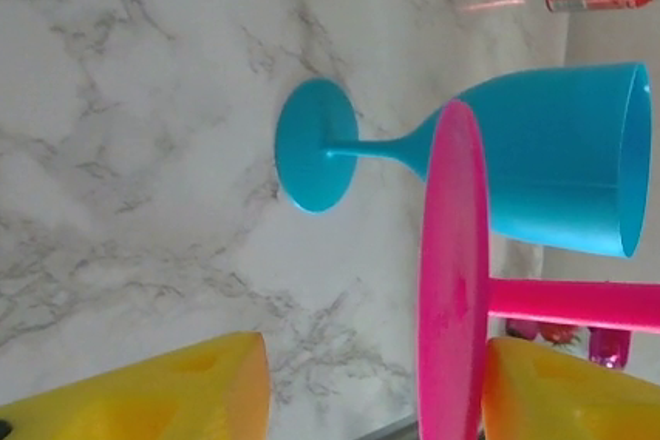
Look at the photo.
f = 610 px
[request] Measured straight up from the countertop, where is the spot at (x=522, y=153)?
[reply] 0.129 meters
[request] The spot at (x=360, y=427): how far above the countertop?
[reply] 0.000 meters
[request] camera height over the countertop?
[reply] 0.204 meters
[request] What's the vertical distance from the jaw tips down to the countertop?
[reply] 0.158 meters
